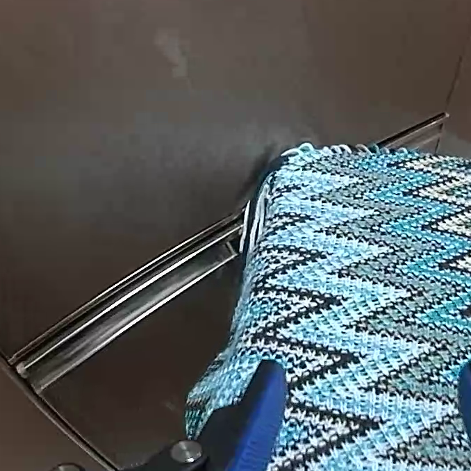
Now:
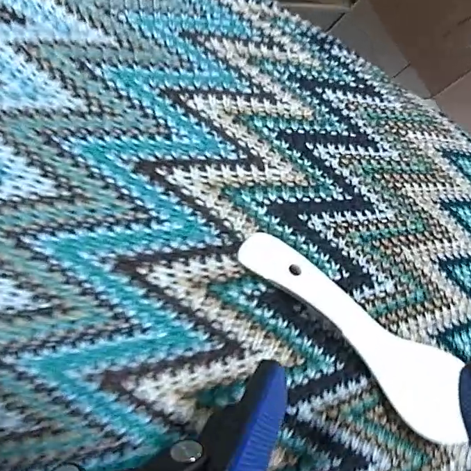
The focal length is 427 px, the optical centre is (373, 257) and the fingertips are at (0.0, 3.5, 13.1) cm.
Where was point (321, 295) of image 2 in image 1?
out of view
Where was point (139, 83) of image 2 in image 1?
[407, 227]
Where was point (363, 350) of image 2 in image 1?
out of view
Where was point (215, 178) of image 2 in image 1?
out of view
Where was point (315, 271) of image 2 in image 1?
out of view
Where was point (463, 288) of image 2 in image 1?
out of view
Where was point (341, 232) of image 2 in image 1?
out of view
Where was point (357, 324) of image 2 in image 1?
out of view
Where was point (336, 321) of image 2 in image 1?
out of view
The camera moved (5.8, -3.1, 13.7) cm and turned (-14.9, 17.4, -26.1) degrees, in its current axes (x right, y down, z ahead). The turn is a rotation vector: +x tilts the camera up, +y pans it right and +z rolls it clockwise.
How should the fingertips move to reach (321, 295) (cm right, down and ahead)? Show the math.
Match in image 1: out of view, so can't triangulate
Estimated depth ≈ 16.4 cm
Right of the camera = (x - centre x) * depth / focal length = (321 - 373) * 16.4 / 427 = -2.0 cm
Down from the camera = (y - centre y) * depth / focal length = (295 - 257) * 16.4 / 427 = 1.5 cm
Offset = (right, down, depth) - fingertips = (-2.0, 1.5, 16.4) - (0.0, 3.5, 13.1) = (-2.0, -2.0, 3.3) cm
Between the fingers? no
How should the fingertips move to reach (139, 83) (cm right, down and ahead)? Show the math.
Match in image 1: (407, 227)
Lens distortion: too large to triangulate
Estimated depth ≈ 14.6 cm
Right of the camera ≈ -9.6 cm
Down from the camera ≈ -7.2 cm
Offset = (right, down, depth) - fingertips = (-9.6, -7.2, 14.6) - (0.0, 3.5, 13.1) = (-9.6, -10.7, 1.5) cm
Between the fingers? no
